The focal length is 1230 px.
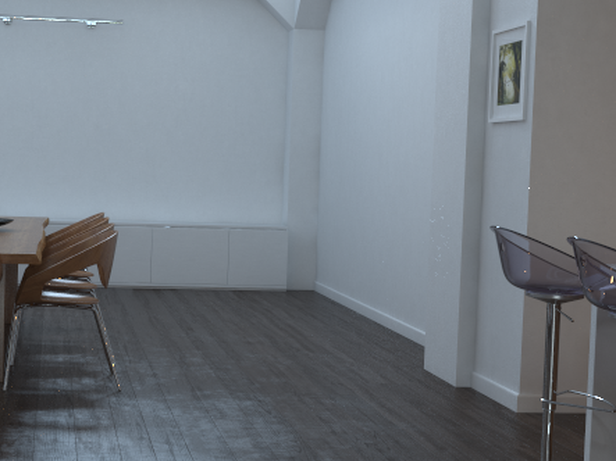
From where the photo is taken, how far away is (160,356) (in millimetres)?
7647

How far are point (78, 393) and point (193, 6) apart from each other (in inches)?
257

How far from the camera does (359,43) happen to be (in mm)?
10660

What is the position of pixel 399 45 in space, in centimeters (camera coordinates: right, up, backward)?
(69, 140, -943)

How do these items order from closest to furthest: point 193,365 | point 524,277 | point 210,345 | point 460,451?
1. point 524,277
2. point 460,451
3. point 193,365
4. point 210,345

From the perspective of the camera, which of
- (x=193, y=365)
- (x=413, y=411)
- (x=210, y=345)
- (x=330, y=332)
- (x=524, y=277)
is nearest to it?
(x=524, y=277)

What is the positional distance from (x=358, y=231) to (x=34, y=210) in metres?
3.37

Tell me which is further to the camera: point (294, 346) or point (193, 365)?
point (294, 346)

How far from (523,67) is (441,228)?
1.31 meters

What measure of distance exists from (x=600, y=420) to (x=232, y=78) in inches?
305

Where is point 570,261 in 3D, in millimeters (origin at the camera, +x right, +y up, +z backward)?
(909, -109, -4390)

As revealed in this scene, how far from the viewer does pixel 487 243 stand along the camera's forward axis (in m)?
6.88

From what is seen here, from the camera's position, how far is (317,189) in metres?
12.1

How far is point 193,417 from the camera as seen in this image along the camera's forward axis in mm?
5852

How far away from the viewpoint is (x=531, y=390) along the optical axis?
6.38 meters

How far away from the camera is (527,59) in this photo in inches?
251

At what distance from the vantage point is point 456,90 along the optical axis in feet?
23.4

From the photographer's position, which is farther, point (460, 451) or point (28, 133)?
point (28, 133)

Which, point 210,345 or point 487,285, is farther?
point 210,345

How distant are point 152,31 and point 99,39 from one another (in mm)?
524

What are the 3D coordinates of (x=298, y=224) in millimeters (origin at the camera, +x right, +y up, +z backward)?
(-100, 61, -12101)

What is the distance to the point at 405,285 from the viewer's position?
9.12 m

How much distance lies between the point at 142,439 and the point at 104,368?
183 centimetres
